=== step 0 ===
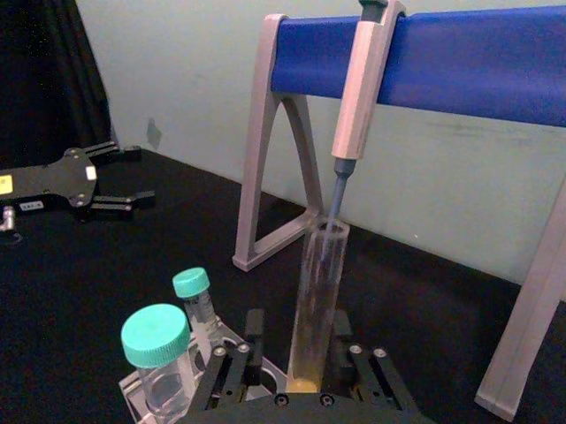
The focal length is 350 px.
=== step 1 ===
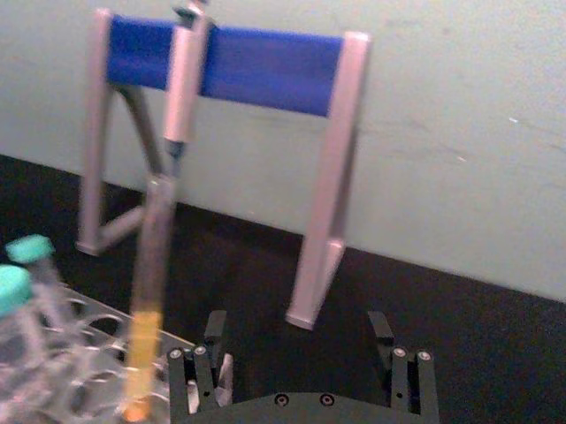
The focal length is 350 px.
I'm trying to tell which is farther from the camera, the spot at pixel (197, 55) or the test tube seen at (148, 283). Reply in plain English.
Of the two, the spot at pixel (197, 55) and the test tube seen at (148, 283), the farther is the spot at pixel (197, 55).
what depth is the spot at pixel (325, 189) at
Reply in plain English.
Relative to the camera, the spot at pixel (325, 189) sits at a depth of 32.1cm.
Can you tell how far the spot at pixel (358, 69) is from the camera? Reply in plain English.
The estimated depth of the spot at pixel (358, 69) from the camera is 29.1cm.
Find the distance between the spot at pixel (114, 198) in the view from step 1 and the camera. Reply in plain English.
The spot at pixel (114, 198) in the view from step 1 sits 56.8cm from the camera.
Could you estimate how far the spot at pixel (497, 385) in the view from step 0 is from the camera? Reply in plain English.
The depth of the spot at pixel (497, 385) in the view from step 0 is 25.6cm.
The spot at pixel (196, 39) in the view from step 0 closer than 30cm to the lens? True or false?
False.
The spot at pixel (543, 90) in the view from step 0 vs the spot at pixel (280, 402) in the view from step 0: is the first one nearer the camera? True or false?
False.
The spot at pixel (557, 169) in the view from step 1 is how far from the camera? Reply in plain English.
The spot at pixel (557, 169) in the view from step 1 appears at a camera distance of 37.9cm.
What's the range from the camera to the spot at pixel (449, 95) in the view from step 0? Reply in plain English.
The distance from the camera to the spot at pixel (449, 95) in the view from step 0 is 24.8cm.
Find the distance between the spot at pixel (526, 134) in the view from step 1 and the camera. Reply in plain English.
The camera sees the spot at pixel (526, 134) in the view from step 1 at a depth of 37.5cm.
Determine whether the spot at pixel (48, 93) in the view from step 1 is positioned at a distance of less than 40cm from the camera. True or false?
False.
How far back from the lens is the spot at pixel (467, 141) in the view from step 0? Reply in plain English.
Relative to the camera, the spot at pixel (467, 141) in the view from step 0 sits at a depth of 36.8cm.
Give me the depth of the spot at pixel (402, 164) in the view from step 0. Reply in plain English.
The depth at the spot at pixel (402, 164) in the view from step 0 is 42.7cm.
